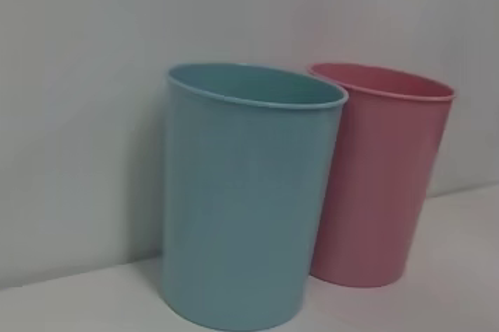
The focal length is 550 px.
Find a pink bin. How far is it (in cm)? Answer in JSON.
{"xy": [388, 140], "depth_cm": 54.3}
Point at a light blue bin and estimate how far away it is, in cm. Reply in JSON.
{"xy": [245, 171], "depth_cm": 44.4}
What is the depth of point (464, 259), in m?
0.71
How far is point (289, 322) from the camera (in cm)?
53.6
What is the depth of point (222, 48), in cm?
56.7
